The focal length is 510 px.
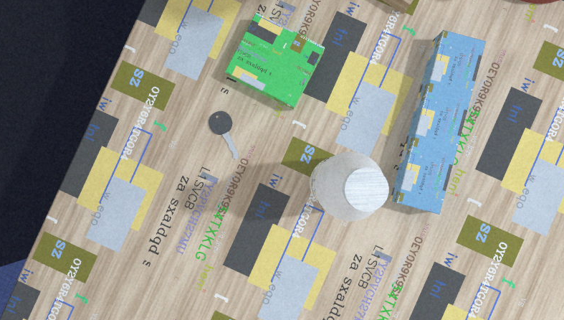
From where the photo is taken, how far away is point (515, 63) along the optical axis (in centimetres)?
57.9

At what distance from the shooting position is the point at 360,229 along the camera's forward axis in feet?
1.892

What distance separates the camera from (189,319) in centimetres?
57.7

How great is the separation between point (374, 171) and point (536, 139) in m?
0.321

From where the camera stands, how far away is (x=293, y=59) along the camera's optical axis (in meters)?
0.554

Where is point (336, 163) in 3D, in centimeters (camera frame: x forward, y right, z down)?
(42.3, 4.5, 0.3)

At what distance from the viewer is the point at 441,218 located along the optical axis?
576 mm

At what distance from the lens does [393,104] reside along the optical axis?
58.0cm

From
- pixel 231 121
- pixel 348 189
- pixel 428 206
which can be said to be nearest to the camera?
pixel 348 189

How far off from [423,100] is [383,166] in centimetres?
8.6

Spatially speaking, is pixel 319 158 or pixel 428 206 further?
pixel 319 158

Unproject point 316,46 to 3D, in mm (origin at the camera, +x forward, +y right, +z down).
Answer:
(554, 37, -124)

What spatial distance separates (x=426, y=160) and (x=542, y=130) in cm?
15.0

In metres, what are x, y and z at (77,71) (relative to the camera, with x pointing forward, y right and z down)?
(0.971, -0.391, -0.170)

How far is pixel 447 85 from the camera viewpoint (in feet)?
1.773

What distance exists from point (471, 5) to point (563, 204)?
247mm

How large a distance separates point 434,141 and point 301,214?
0.166 metres

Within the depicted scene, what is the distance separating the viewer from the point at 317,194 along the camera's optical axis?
0.440 m

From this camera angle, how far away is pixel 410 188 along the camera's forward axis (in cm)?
53.8

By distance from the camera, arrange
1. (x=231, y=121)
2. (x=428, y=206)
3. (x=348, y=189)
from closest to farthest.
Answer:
1. (x=348, y=189)
2. (x=428, y=206)
3. (x=231, y=121)

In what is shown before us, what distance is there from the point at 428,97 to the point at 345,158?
166 millimetres

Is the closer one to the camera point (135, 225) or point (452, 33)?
point (452, 33)
